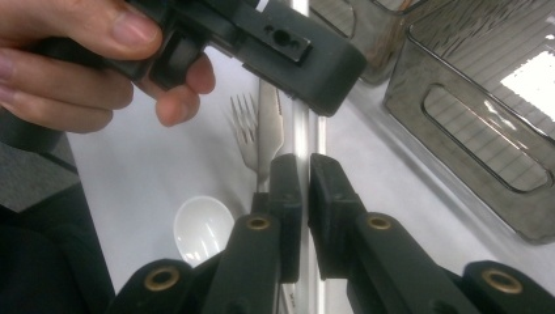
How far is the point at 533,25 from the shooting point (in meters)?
0.264

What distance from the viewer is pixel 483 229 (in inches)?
7.71

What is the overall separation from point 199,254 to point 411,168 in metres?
0.169

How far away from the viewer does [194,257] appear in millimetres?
194

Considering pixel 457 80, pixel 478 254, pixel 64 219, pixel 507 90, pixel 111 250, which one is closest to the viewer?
pixel 457 80

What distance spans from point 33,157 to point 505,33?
4.643ft

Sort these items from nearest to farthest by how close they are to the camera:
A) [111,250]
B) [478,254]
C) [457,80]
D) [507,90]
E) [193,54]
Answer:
1. [193,54]
2. [457,80]
3. [478,254]
4. [111,250]
5. [507,90]

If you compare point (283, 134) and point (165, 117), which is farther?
point (283, 134)

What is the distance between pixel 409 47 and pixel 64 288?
1.089 feet

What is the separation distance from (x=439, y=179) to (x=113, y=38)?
0.729ft

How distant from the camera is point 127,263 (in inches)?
8.23

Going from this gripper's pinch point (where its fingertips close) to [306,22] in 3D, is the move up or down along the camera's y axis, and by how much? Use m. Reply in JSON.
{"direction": "up", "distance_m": 0.053}

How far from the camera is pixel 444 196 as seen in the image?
20.8cm

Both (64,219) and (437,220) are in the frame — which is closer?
(437,220)

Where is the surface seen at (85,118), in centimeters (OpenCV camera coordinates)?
(-9.7, -2.0, 14.3)

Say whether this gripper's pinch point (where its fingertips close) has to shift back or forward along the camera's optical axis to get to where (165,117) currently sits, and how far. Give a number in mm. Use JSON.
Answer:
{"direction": "forward", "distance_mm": 29}

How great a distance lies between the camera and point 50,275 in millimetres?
248

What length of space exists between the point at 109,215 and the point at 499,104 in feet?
0.900

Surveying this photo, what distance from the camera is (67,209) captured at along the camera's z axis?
0.332m

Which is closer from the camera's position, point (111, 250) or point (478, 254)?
point (478, 254)

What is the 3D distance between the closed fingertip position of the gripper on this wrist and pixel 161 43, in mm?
81

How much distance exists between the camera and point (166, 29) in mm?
120

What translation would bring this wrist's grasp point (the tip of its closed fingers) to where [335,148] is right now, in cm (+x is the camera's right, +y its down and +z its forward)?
(3.9, -1.4, 12.1)

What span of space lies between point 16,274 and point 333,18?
0.342m

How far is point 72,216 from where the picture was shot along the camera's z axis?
0.318m

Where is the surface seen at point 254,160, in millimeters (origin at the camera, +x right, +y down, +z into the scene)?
(-18, 3, 233)

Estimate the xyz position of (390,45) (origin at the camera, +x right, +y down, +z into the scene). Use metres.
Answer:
(0.084, -0.083, 0.210)
